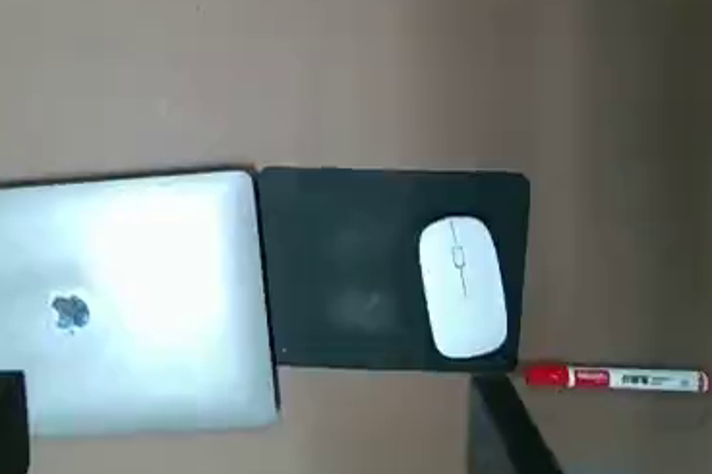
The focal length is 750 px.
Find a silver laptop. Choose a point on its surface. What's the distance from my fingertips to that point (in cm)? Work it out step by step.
Where the fingertips would meet: at (253, 384), depth ≈ 15.6 cm
Silver laptop: at (107, 289), depth ≈ 59.3 cm
Ahead = object depth - fingertip depth = 59.3 - 15.6 = 43.7 cm
Right of the fingertips ≈ -13.9 cm
Down from the fingertips ≈ 6.7 cm
Straight-line distance = √(ahead² + right² + down²) = √(43.7² + (-13.9)² + 6.7²) = 46.3 cm
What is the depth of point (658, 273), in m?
0.579
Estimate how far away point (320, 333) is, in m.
0.598
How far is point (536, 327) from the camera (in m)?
0.591
